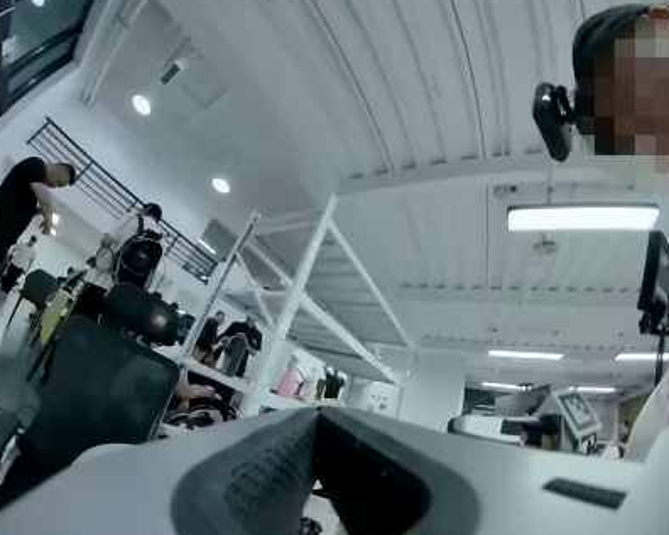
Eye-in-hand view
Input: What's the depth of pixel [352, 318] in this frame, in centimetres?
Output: It's roughly 223.0 cm from the lens.
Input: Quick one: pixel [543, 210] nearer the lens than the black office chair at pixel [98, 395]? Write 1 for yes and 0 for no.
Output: 0
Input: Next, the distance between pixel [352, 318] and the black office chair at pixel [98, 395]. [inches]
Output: That's roughly 74.4 in.
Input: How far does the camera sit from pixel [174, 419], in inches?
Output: About 44.6 in.
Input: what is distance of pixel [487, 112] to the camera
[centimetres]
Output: Roughly 137.9 cm from the viewpoint.
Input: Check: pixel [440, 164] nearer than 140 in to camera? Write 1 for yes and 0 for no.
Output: 1
